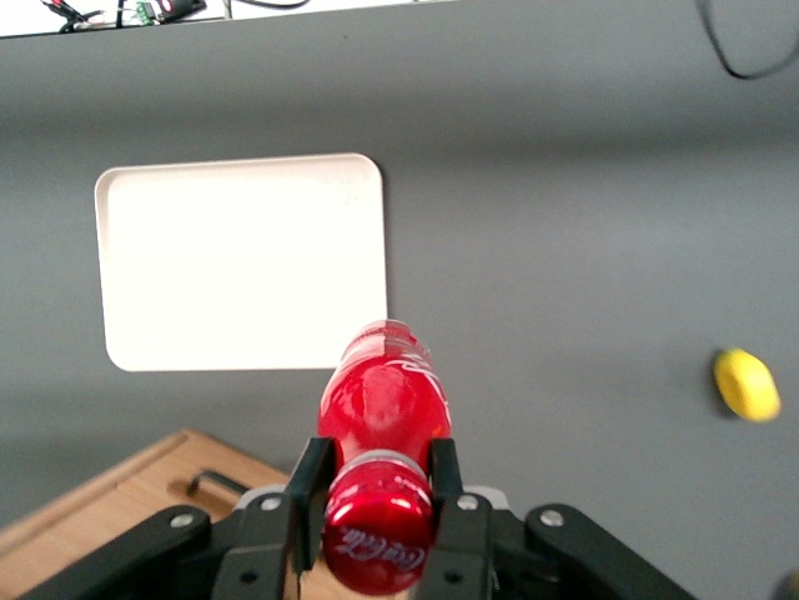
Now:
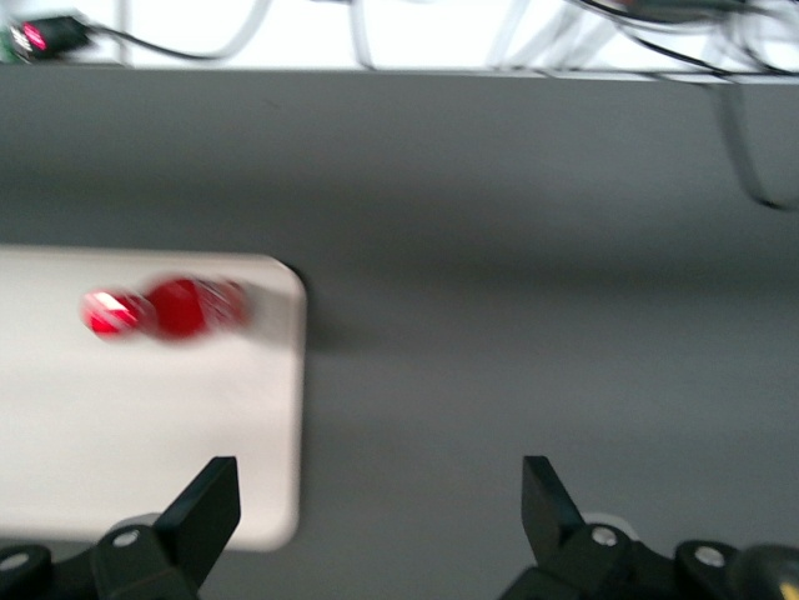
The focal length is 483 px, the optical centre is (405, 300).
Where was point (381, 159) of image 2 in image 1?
[431, 70]
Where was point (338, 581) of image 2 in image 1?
hidden
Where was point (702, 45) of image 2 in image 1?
out of view
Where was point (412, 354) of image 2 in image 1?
[466, 217]
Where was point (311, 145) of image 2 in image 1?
[377, 65]
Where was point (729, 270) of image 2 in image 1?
[708, 131]
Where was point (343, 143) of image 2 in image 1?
[402, 61]
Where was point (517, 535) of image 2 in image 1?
[555, 347]
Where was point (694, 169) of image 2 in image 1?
[677, 53]
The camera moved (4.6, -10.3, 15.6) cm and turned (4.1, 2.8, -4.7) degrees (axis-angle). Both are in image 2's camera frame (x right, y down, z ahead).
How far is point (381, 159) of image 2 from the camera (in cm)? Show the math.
In image 1: (431, 70)
Lens distortion: small
Corrected for the turn = (431, 70) rotated by (-4.1, -2.8, 4.7) degrees = (424, 113)
Shift in y = 113 - 159 = -46 px
Pixels from centre = 113 - 300 = -187 px
Depth = (focal length · move down - pixels from centre · move ahead) / shift = (483 · (-10.3) - (-187) · 15.6) / (-46) = (-4974.9 - (-2917.2)) / (-46) = -2057.7 / (-46) = 44.7 cm
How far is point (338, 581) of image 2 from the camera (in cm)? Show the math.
In image 1: hidden, so can't triangulate
Depth ≈ 44.8 cm
